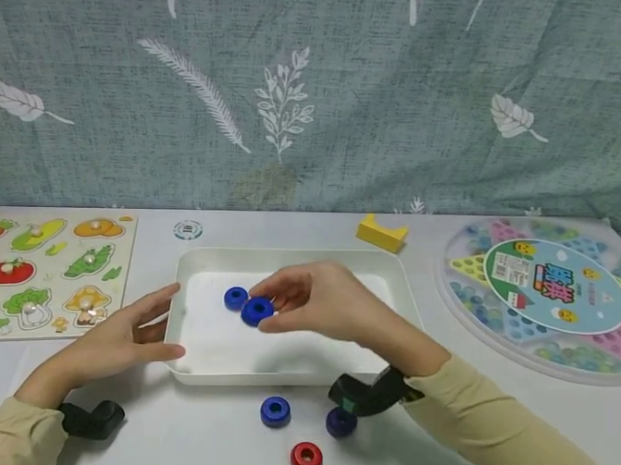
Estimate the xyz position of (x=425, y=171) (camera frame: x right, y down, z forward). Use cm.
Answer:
(16.0, -9.3, 66.2)

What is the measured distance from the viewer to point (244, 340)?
48.3cm

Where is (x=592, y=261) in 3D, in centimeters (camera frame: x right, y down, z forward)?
(36.9, 4.5, 63.2)

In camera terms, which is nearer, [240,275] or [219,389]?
[219,389]

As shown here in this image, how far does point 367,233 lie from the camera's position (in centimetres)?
62.7

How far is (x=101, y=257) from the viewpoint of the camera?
54.6 centimetres

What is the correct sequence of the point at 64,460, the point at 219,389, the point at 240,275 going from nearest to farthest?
the point at 64,460 < the point at 219,389 < the point at 240,275

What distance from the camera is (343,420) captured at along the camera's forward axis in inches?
16.34

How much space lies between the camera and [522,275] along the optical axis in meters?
0.593

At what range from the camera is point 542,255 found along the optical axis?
2.066 feet

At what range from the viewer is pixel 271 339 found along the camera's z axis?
1.593ft

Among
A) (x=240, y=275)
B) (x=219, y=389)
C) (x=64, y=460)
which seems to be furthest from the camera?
(x=240, y=275)

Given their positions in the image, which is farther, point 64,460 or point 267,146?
point 267,146

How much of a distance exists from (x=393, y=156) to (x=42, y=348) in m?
0.506

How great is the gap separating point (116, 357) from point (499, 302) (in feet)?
1.435

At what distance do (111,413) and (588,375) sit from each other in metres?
0.489

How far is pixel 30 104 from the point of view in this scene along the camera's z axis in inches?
20.99

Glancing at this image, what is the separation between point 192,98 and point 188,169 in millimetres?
108

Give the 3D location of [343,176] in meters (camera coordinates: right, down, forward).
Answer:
(0.045, -0.087, 0.648)

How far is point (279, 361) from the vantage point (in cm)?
46.5

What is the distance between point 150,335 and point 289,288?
0.543 ft

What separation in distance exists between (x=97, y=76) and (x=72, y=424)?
42.6 centimetres
